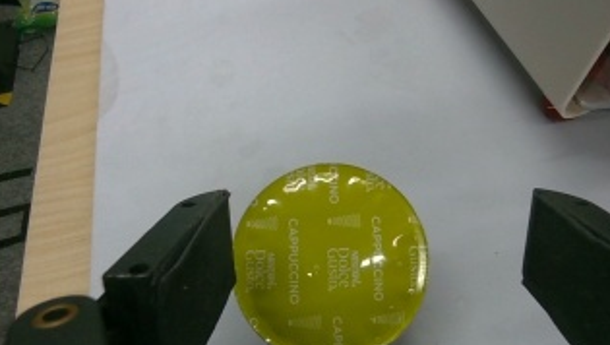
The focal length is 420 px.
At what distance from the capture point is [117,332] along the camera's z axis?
6.8cm

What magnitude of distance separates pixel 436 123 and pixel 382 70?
0.127ft

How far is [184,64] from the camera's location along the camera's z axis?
211 mm

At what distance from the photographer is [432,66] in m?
0.195

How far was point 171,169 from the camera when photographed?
0.581 feet

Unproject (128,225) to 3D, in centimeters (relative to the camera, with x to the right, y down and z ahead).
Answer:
(-6.6, 2.0, 16.5)

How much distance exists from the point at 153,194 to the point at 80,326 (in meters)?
0.112

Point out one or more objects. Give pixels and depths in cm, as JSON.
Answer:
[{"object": "yellow capsule", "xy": [330, 264], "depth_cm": 11.0}]

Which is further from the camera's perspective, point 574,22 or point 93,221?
point 93,221

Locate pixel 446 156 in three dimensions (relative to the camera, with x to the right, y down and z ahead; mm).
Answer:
(58, -7, 168)

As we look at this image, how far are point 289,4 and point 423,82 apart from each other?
0.288ft

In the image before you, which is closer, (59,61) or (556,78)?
(556,78)

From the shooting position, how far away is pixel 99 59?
244 mm

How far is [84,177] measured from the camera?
0.199 meters

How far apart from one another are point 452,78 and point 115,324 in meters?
0.170

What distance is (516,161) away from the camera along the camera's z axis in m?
0.163

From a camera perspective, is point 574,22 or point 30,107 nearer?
point 574,22

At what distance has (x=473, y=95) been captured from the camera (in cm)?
18.4
